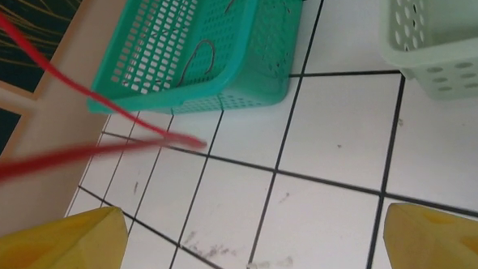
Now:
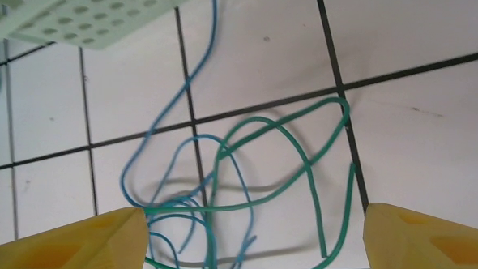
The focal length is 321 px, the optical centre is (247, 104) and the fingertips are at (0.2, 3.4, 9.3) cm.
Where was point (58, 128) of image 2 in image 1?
[345, 159]
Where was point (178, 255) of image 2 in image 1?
out of view
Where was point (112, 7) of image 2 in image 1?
out of view
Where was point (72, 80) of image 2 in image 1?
[379, 117]
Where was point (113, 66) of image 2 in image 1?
[446, 122]
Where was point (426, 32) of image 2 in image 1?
out of view
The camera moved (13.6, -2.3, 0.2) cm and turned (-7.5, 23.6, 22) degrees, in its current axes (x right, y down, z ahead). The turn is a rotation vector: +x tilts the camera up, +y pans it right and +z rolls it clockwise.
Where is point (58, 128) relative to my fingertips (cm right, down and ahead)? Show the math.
Same point in image 1: (345, 159)
Lens distortion: small
With the camera's turn undone = (345, 159) rotated by (7.5, -23.6, -22) degrees = (217, 102)
Disparity in x = 217 - 58 = 159 px
Pixels from centre = 217 - 247 = -30 px
Depth = (focal length * move right - pixels from centre * move ahead) / disparity = (321 * 13.6 - (-30) * 0.2) / 159 = (4365.6 - (-6)) / 159 = 4371.6 / 159 = 27.5 cm
Right of the camera ≈ -16.4 cm
Down from the camera ≈ 2.1 cm
Offset = (right, down, depth) - fingertips = (-16.4, 2.1, 27.5) - (0.2, 3.4, 9.3) = (-16.6, -1.3, 18.2) cm
Between the fingers? no
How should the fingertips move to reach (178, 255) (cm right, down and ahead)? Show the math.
Same point in image 1: out of view, so can't triangulate
Depth by eye ≈ 21.5 cm
Right of the camera = (x - centre x) * depth / focal length = (178 - 247) * 21.5 / 321 = -4.6 cm
Down from the camera = (y - centre y) * depth / focal length = (255 - 104) * 21.5 / 321 = 10.1 cm
Offset = (right, down, depth) - fingertips = (-4.6, 10.1, 21.5) - (0.2, 3.4, 9.3) = (-4.8, 6.7, 12.2) cm
Between the fingers? no
